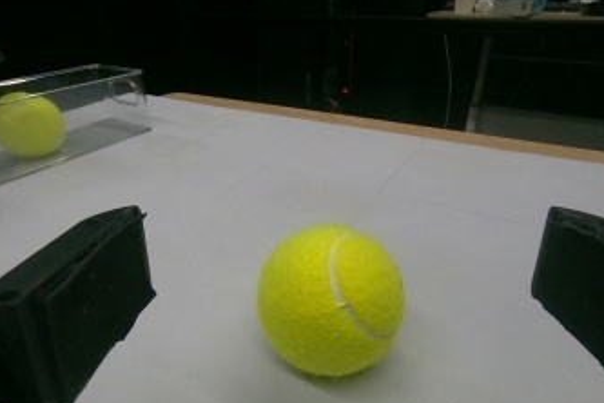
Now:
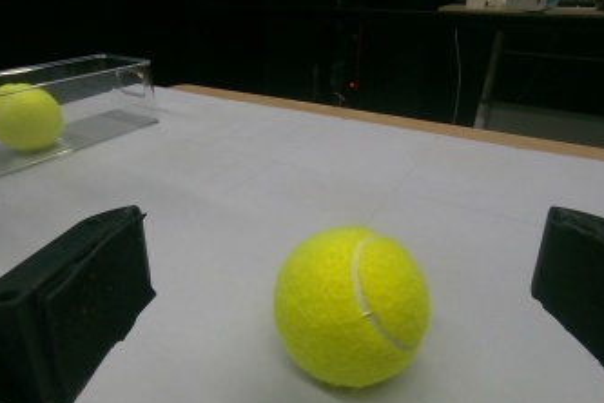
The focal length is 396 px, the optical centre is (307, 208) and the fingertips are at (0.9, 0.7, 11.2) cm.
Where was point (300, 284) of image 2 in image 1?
[280, 278]
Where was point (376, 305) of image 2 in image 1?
[351, 297]
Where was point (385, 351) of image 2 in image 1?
[361, 340]
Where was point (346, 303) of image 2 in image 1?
[323, 295]
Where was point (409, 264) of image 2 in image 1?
[384, 258]
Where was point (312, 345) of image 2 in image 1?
[293, 336]
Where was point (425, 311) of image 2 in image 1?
[399, 302]
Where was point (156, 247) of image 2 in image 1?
[153, 248]
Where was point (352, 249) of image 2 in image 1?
[330, 245]
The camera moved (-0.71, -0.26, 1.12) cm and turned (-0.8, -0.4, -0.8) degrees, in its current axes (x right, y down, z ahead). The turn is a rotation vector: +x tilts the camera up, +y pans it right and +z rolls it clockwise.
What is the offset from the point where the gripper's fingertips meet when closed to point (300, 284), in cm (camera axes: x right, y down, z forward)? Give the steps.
Same point in image 1: (280, 278)
Lens distortion: small
Corrected for the turn = (280, 278) rotated by (0.8, 0.4, 0.8) degrees = (282, 272)
Shift in x = 282 - 300 = -18 px
Pixels from centre = 282 - 307 = -25 px
Depth = (focal length * move right - pixels from centre * move ahead) / shift = (396 * (-0.71) - (-25) * 1.12) / (-18) = (-281.16 - (-28)) / (-18) = -253.16 / (-18) = 14.1 cm
Right of the camera = (x - centre x) * depth / focal length = (300 - 307) * 14.1 / 396 = -0.2 cm
Down from the camera = (y - centre y) * depth / focal length = (284 - 208) * 14.1 / 396 = 2.7 cm
Offset = (right, down, depth) - fingertips = (-0.2, 2.7, 14.1) - (0.9, 0.7, 11.2) = (-1.1, 2.0, 2.9) cm
Is that point where the fingertips would close? no
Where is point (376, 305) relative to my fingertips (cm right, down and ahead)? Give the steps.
Same point in image 1: (351, 297)
Lens distortion: small
Corrected for the turn = (351, 297) rotated by (0.8, 0.4, 0.8) degrees = (352, 292)
Shift in x = 352 - 376 = -24 px
Pixels from centre = 352 - 307 = 45 px
Depth = (focal length * move right - pixels from centre * move ahead) / shift = (396 * (-0.71) - 45 * 1.12) / (-24) = (-281.16 - 50.4) / (-24) = -331.56 / (-24) = 13.8 cm
Right of the camera = (x - centre x) * depth / focal length = (376 - 307) * 13.8 / 396 = 2.4 cm
Down from the camera = (y - centre y) * depth / focal length = (305 - 208) * 13.8 / 396 = 3.4 cm
Offset = (right, down, depth) - fingertips = (2.4, 3.4, 13.8) - (0.9, 0.7, 11.2) = (1.5, 2.7, 2.6) cm
Is that point where the fingertips would close? no
